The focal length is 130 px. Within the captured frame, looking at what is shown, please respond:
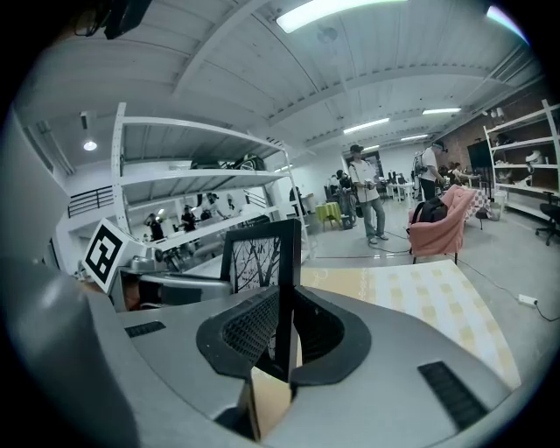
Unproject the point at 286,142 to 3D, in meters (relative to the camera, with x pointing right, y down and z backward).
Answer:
(0.036, -2.281, -3.379)

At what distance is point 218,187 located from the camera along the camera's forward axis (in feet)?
4.83

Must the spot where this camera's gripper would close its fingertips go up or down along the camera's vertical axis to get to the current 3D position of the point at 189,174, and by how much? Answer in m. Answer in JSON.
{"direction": "up", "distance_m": 0.393}

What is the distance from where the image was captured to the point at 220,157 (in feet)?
5.11

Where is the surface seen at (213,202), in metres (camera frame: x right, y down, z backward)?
(-0.907, -0.263, -1.551)

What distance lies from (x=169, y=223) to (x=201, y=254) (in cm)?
106.4

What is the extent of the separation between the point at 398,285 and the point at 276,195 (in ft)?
7.31

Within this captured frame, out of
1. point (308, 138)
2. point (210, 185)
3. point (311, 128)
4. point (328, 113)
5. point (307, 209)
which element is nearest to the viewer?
point (210, 185)

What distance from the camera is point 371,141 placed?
14.373ft

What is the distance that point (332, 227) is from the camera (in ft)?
12.63

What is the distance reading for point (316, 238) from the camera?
3.34 metres

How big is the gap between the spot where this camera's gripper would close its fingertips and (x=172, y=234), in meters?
0.93

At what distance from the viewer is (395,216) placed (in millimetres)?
3046

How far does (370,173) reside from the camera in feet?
6.28

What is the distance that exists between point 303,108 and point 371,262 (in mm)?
2966

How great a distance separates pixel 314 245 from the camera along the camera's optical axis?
9.572ft

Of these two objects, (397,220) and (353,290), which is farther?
(397,220)

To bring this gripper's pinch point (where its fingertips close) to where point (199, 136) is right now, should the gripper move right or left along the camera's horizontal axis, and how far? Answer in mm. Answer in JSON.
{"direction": "left", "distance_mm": 782}

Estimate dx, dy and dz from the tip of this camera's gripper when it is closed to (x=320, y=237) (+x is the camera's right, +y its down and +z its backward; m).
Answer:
(0.911, 0.314, -3.192)

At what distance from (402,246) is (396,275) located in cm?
213.0

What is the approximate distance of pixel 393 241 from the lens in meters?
1.99

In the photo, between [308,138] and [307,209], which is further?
[307,209]

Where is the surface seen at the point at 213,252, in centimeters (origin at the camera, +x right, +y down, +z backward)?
(-115.5, 47.4, -196.3)

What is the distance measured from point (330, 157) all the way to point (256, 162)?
4.73 meters

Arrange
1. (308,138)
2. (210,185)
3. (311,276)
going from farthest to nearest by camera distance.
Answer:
(308,138)
(210,185)
(311,276)

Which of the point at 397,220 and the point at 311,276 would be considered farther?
the point at 397,220

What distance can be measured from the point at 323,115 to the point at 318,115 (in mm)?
114
